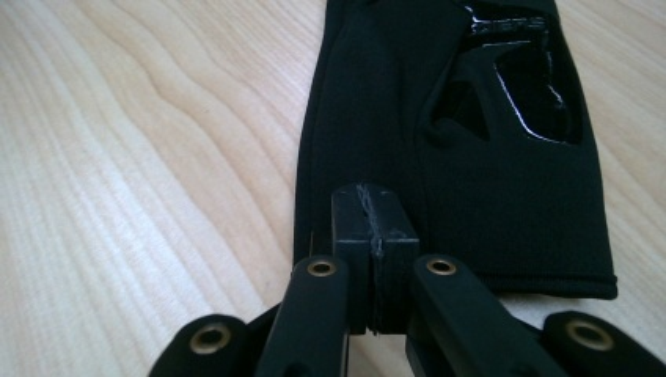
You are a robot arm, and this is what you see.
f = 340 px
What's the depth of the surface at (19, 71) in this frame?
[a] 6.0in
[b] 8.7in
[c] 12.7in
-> a
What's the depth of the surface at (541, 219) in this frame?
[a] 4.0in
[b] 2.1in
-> a
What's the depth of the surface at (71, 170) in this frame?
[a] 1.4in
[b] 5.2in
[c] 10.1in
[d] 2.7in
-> b
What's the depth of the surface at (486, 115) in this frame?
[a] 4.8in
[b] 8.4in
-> a
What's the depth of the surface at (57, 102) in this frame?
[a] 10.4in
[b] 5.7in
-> b
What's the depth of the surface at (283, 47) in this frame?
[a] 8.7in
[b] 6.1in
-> b
